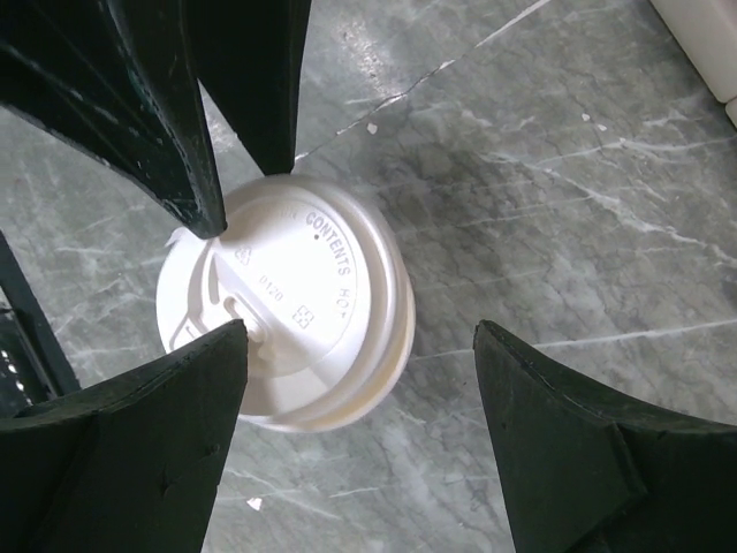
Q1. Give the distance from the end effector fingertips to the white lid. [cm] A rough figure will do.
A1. I estimate 3 cm.

